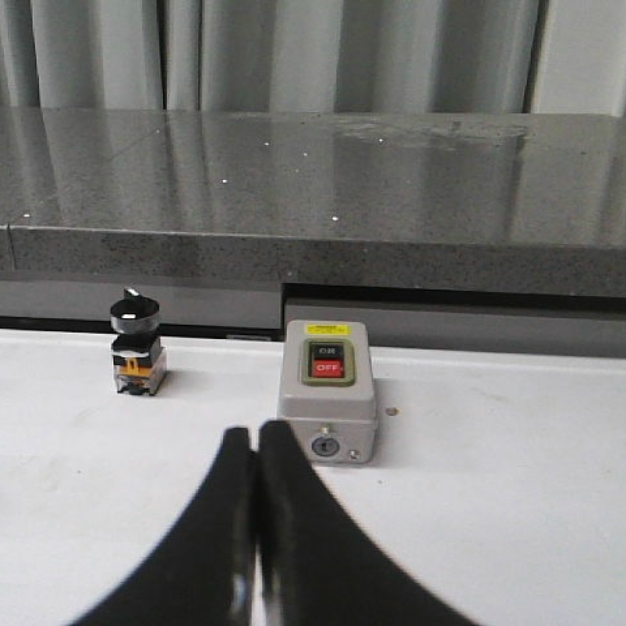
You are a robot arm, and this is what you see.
Do you know how wide the switch box seen at (326,390) is?
[a] 2.7 centimeters
[b] 3.8 centimeters
[c] 5.5 centimeters
[c] 5.5 centimeters
